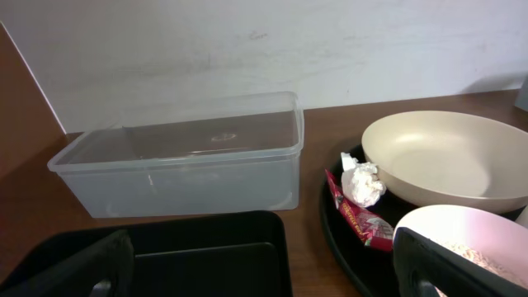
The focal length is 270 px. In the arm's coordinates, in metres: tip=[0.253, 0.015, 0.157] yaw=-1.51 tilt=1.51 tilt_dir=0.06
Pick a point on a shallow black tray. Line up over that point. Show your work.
Shallow black tray: at (365, 263)
Spot straight below the gripper: below the picture
Gap right in the picture ≈ 0.081 m
Gap up in the picture ≈ 0.102 m
Picture right, in the arm's axes = (cos(yaw), sin(yaw)) = (cos(-1.51), sin(-1.51)) = (0.061, -0.998)
Picture up, in the arm's axes = (-sin(yaw), cos(yaw)) = (0.998, 0.061)
Move = gap right × picture right + gap up × picture up = 0.081 × (0.061, -0.998) + 0.102 × (0.998, 0.061) = (0.107, -0.075) m
Target = tip + move = (0.253, 0.015) + (0.107, -0.075) = (0.360, -0.060) m
Distance to move = √(0.107² + (-0.075)²) = 0.131 m
Lined up to begin with (within 0.02 m)? 0.131 ≥ 0.02, so no
